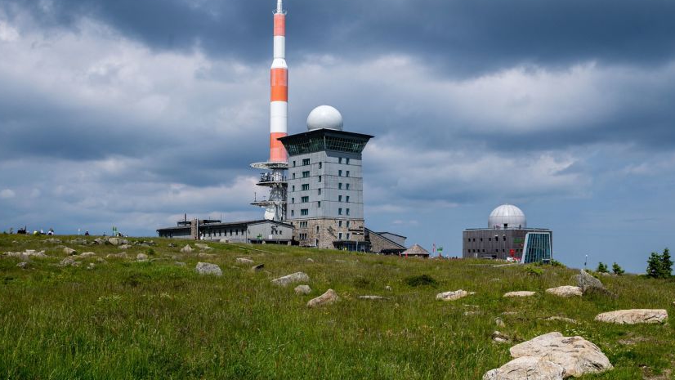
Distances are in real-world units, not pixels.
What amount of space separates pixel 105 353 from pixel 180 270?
13.5 metres

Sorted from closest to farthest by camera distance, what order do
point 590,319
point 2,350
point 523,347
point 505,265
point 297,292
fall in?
point 2,350
point 523,347
point 590,319
point 297,292
point 505,265

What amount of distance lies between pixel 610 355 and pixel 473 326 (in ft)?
9.61

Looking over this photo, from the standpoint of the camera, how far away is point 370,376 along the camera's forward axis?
8940 mm

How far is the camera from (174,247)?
44202 mm

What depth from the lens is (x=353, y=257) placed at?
1685 inches

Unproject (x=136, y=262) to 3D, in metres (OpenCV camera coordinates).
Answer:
(-8.62, 3.14, 24.65)

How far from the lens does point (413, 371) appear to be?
30.2ft

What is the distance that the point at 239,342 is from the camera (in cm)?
1037

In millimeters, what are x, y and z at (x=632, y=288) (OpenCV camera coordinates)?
(9959, 3321, 18502)

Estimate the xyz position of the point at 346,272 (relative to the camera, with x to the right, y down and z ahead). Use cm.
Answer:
(39, 352, 2391)

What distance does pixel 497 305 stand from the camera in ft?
50.2

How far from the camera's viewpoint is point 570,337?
1073 cm

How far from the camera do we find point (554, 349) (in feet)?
33.9

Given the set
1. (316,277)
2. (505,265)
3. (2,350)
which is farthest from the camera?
(505,265)

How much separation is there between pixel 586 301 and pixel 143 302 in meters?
11.6

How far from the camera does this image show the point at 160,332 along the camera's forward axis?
1077cm

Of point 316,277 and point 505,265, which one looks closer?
point 316,277

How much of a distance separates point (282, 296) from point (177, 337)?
5708 millimetres

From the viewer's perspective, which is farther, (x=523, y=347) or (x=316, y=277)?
(x=316, y=277)

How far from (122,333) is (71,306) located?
10.6 feet

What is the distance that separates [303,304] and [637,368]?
7.98 meters

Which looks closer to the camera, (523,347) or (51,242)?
(523,347)
